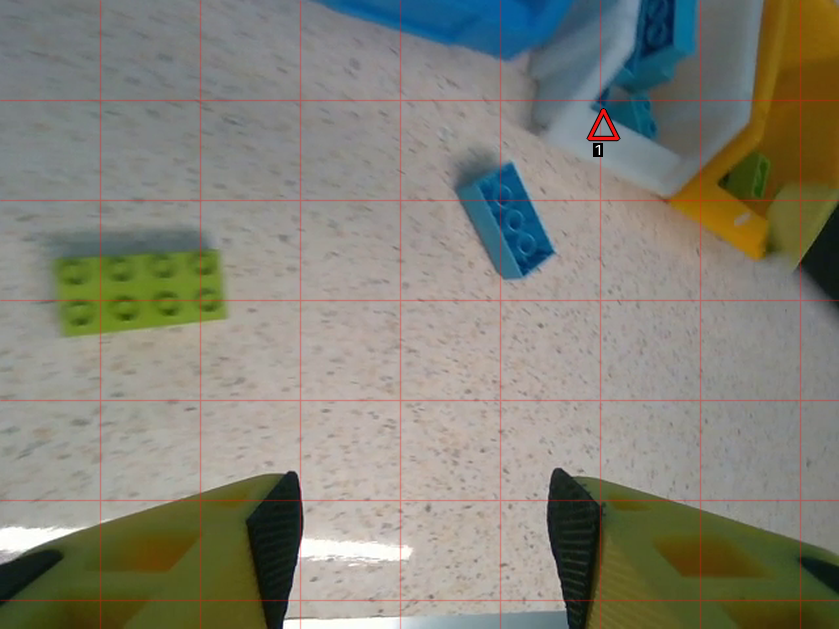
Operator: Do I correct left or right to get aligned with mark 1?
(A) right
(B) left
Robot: A
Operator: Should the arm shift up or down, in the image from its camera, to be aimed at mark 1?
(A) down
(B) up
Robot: B
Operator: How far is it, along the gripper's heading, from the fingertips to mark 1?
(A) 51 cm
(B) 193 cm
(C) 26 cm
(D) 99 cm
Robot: C
